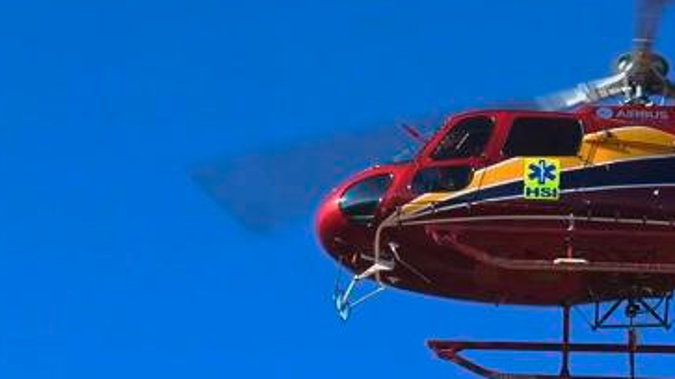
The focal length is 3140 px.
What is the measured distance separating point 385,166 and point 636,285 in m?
3.01

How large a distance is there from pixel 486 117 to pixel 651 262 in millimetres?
2351

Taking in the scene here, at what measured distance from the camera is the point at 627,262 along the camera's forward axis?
33087 millimetres

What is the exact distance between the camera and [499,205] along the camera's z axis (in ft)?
108

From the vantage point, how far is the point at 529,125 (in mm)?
33316

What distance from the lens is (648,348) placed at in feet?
111

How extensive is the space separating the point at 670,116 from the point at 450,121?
2353 mm

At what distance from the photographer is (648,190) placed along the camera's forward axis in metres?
32.9

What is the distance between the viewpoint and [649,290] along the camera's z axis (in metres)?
34.0

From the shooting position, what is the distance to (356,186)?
33647mm

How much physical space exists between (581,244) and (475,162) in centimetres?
144

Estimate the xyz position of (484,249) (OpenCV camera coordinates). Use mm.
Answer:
(1553, 640, 33172)

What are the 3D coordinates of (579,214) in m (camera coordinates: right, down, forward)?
(2.54, 0.26, 32.88)

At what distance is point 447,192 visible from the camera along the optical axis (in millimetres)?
33205

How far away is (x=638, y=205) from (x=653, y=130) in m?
0.94

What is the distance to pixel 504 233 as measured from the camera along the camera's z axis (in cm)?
3297

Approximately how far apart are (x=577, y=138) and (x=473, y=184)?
47.9 inches

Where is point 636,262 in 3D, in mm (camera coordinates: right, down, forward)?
(3162, 777, 33083)
